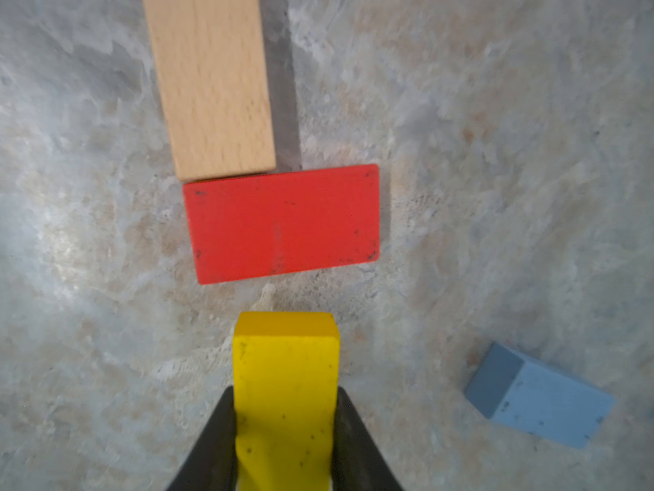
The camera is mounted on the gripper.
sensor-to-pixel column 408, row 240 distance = 12 centimeters.
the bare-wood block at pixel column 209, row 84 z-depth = 7 centimeters.
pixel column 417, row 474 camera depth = 15 centimeters.
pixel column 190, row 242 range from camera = 9 centimeters.
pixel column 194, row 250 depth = 8 centimeters.
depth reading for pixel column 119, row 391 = 10 centimeters.
